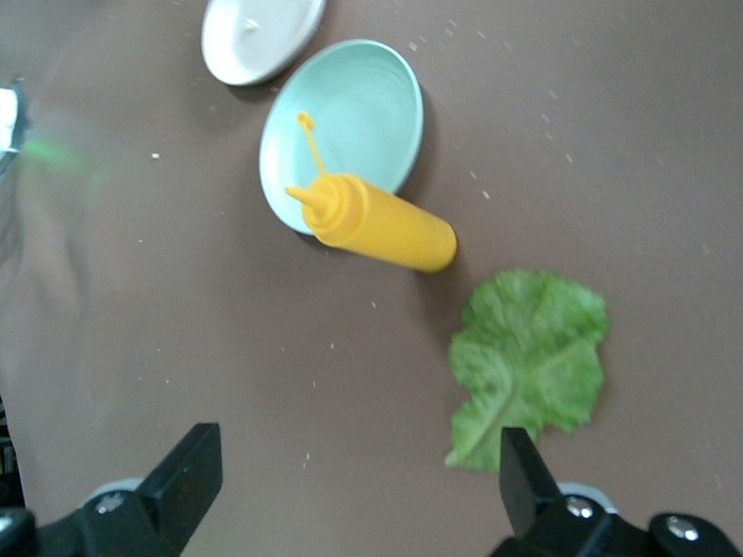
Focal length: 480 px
Measured from the gripper's fingertips, the farther of the lettuce leaf and the yellow squeeze bottle is the lettuce leaf.
For the lettuce leaf @ (523, 357) to end up where the plate @ (359, 92) is, the camera-frame move is 13.3 cm left, 24.5 cm up and 12.8 cm forward.
